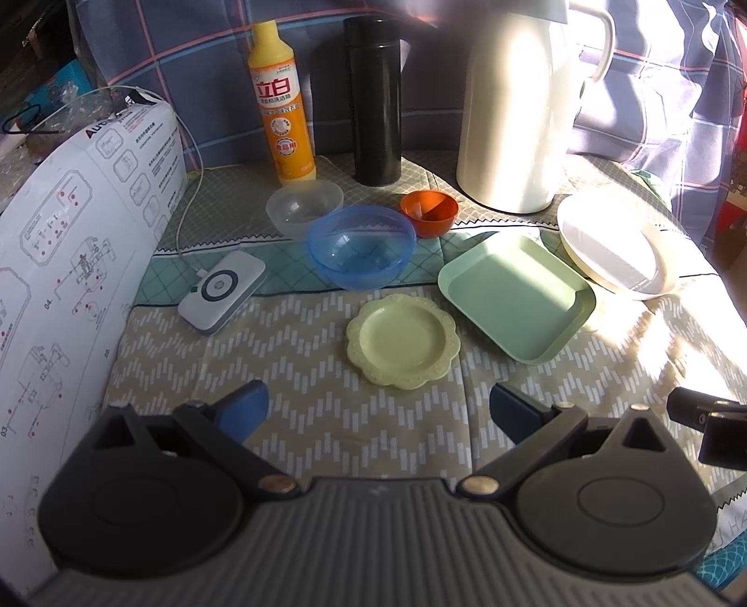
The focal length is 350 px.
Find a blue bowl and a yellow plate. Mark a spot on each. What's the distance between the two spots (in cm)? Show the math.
Blue bowl: pixel (361, 246), depth: about 38.3 cm
Yellow plate: pixel (403, 347), depth: about 30.2 cm
Difference across the image: about 10.8 cm
Depth difference = 38.3 - 30.2 = 8.1 cm
Straight-line distance = sqrt(difference across the image^2 + depth difference^2) = sqrt(10.8^2 + 8.1^2) = 13.5 cm
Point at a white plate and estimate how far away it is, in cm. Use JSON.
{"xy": [616, 252], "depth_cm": 36.7}
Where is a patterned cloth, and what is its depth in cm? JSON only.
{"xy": [290, 355], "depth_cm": 30.2}
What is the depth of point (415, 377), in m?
0.278
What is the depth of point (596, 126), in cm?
44.5
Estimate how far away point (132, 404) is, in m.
0.273
